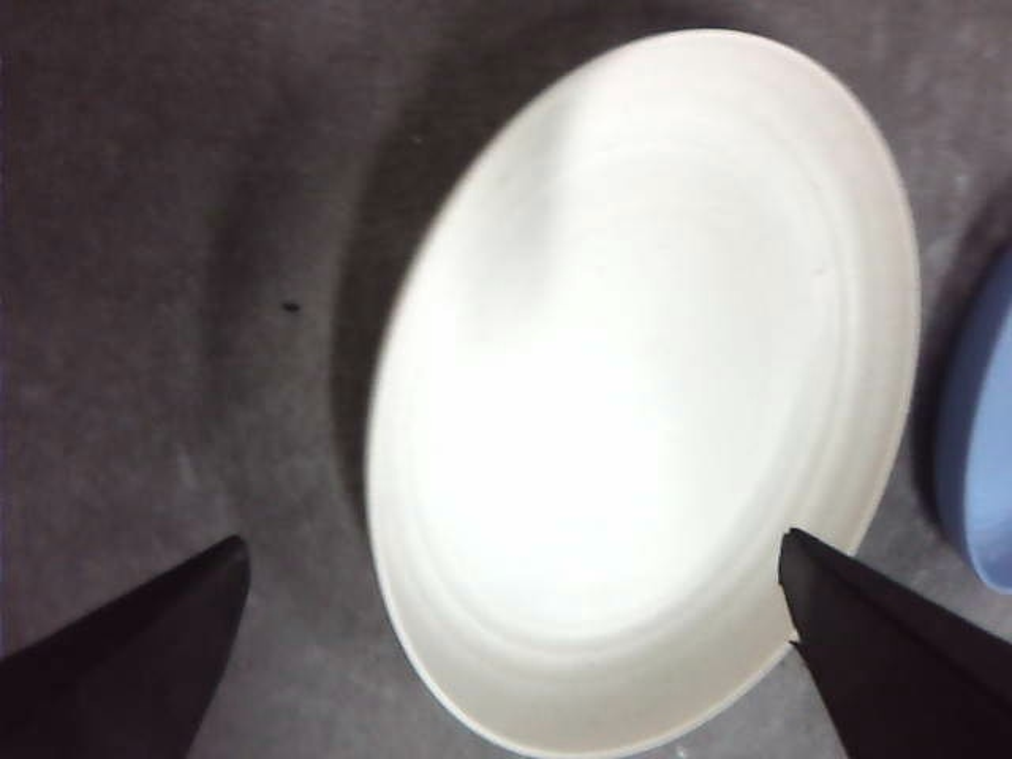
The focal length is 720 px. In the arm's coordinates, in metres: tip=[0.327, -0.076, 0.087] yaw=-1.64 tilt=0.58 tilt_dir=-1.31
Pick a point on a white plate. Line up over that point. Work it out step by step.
White plate: at (649, 362)
Where the gripper would land: (406, 477)
Gap right in the image ≈ 0.090 m
Gap up in the image ≈ 0.016 m
Image right, in the arm's axes = (cos(yaw), sin(yaw)) = (cos(-1.64), sin(-1.64)) = (-0.069, -0.998)
Image up, in the arm's axes = (-sin(yaw), cos(yaw)) = (0.998, -0.069)
Move = gap right × image right + gap up × image up = 0.090 × (-0.069, -0.998) + 0.016 × (0.998, -0.069) = (0.010, -0.091) m
Goal = tip + move = (0.327, -0.076) + (0.010, -0.091) = (0.337, -0.167) m
Length of the move = √(0.010² + (-0.091)²) = 0.092 m
Lined up before the move (within 0.02 m)? 0.092 ≥ 0.02, so no
